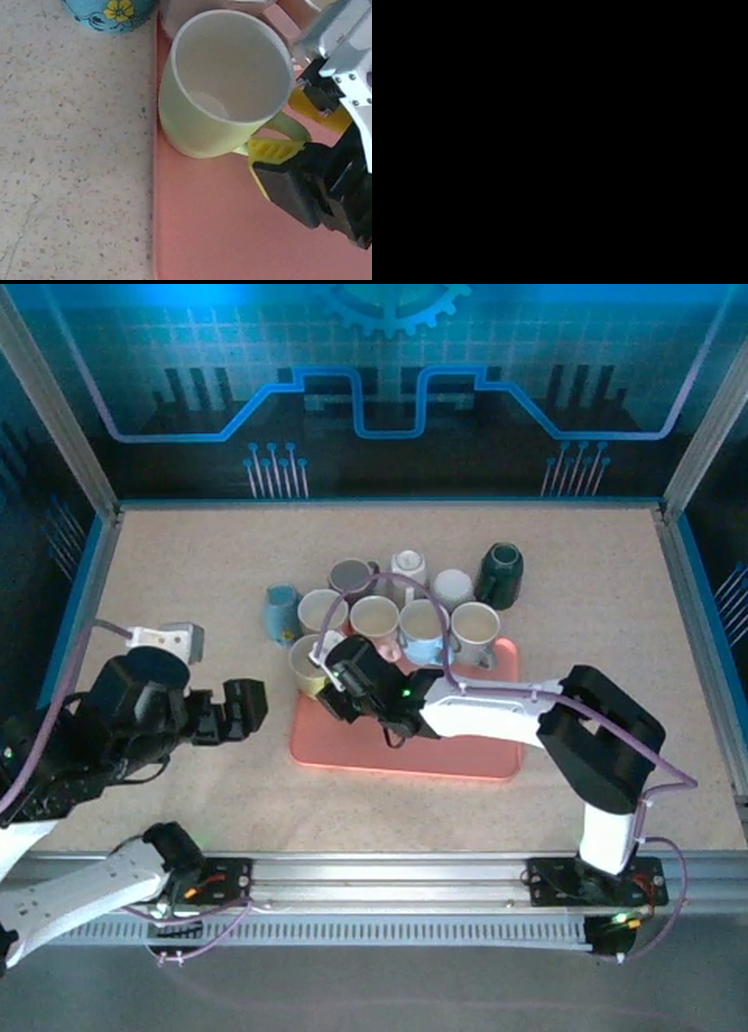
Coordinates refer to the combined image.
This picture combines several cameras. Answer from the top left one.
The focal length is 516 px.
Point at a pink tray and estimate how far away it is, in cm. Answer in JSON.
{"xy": [238, 275], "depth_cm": 39.4}
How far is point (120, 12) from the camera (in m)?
0.40
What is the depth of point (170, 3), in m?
0.38
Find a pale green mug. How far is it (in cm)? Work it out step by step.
Pixel: (222, 85)
Opposite edges: (162, 130), (274, 30)
Apparent size = sqrt((274 - 162)**2 + (130 - 30)**2) = 150 px
Real size ~ 10.8 cm
Depth = focal length * real size / apparent size = 516 * 10.8 / 150 = 37.2 cm
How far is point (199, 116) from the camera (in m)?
0.32
